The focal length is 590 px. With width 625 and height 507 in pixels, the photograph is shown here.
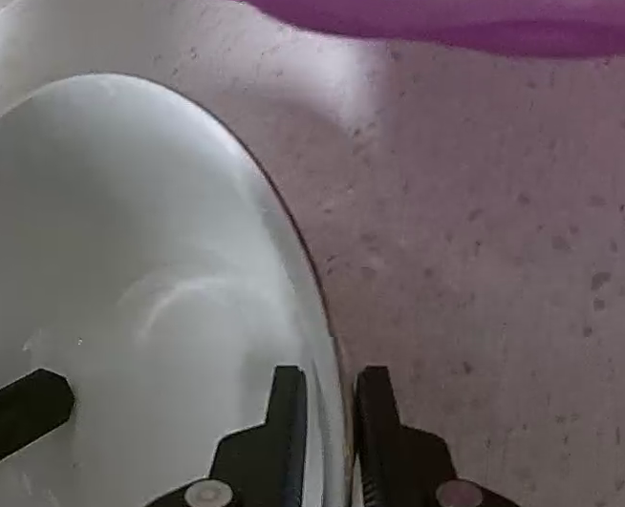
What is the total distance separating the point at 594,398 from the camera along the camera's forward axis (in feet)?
0.381

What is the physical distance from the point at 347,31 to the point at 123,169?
91 mm

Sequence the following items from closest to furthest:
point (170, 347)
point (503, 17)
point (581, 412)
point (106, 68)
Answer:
point (503, 17) < point (581, 412) < point (170, 347) < point (106, 68)

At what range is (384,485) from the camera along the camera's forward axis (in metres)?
0.082

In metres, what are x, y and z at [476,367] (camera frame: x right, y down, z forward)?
(0.038, 0.027, 0.131)

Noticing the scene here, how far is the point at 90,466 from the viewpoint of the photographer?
176mm

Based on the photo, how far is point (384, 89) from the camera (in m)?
0.159

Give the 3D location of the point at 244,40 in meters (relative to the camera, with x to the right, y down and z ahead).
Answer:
(-0.023, -0.072, 0.189)

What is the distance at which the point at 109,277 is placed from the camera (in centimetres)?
16.9

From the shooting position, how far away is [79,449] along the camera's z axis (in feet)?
0.582

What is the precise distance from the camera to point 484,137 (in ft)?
0.467

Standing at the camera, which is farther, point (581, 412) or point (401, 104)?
point (401, 104)

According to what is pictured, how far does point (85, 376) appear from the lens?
6.92 inches

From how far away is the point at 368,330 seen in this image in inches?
5.72

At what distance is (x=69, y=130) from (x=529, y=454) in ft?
0.448

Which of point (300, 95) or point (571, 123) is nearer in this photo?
point (571, 123)

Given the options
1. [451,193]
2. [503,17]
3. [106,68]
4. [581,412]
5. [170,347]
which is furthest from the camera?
[106,68]

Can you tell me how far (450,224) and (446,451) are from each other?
67 millimetres

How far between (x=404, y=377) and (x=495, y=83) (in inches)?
3.12

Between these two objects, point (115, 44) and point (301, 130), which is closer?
point (301, 130)

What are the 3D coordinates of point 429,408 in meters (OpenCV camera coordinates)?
(0.027, 0.037, 0.133)

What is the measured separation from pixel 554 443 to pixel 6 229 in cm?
15.9

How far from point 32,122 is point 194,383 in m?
0.085
